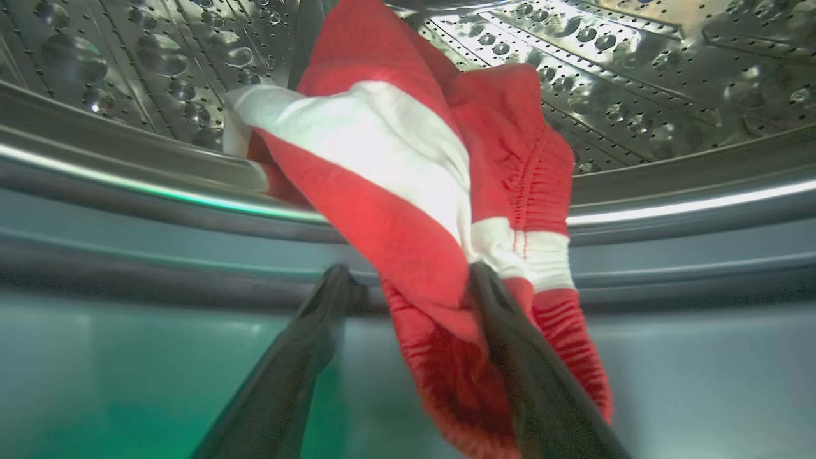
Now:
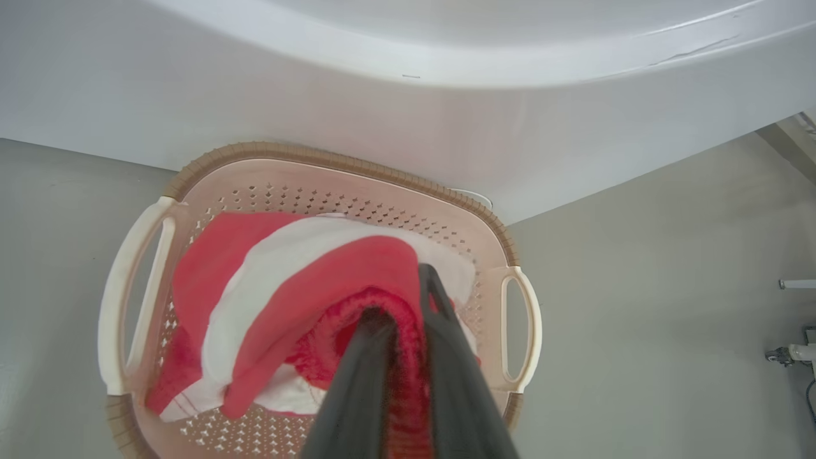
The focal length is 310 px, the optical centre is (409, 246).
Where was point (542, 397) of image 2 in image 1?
out of view
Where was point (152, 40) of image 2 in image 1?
out of view
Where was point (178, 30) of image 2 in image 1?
out of view
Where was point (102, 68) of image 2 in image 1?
out of view
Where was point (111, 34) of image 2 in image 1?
out of view
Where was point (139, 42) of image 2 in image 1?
out of view
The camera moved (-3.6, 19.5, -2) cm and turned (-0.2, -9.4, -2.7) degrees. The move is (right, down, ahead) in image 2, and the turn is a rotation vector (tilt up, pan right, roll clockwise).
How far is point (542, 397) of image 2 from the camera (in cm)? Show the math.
Same point in image 1: out of view, so can't triangulate
Depth ≈ 47.1 cm
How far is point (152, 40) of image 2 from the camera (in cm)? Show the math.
Same point in image 1: out of view, so can't triangulate
Depth ≈ 16.1 cm
